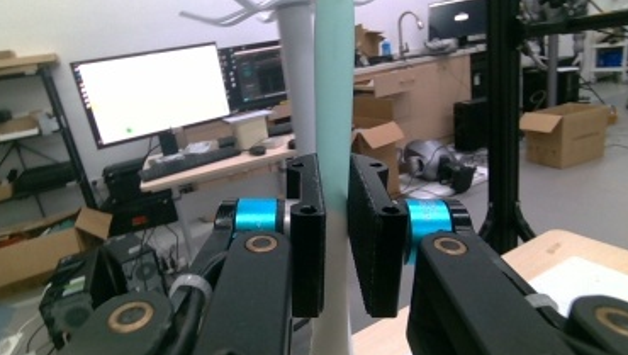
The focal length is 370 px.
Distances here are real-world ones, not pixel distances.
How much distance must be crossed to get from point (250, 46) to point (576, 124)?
89.47 inches

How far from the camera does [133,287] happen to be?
1.523 m

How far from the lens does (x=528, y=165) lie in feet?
9.207

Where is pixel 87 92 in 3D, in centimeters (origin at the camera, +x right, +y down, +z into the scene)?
(-93.2, -34.9, 146.1)

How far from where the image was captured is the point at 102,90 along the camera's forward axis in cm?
149.3

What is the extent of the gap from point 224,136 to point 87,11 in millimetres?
1479

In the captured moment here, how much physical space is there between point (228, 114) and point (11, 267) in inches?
59.05

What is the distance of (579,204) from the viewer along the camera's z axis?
212.3 centimetres

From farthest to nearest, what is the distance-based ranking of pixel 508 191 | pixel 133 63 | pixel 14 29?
pixel 14 29
pixel 133 63
pixel 508 191

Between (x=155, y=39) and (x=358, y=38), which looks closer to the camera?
(x=155, y=39)

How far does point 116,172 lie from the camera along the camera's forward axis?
2.600m

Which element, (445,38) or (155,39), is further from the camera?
(445,38)

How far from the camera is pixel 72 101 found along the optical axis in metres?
2.524

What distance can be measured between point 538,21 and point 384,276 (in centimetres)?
141.6

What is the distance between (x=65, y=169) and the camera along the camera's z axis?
2538mm

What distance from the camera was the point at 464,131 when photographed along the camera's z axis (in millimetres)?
3222

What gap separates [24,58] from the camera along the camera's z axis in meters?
2.267

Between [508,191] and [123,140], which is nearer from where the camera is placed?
[508,191]

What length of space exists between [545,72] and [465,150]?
3.645ft

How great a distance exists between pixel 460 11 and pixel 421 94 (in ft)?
3.464

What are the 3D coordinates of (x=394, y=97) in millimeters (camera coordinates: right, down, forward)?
(651, -650, 3011)

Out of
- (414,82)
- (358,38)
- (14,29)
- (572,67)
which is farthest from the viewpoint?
(572,67)

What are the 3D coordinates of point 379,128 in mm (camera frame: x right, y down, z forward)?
(411, -313, 2352)
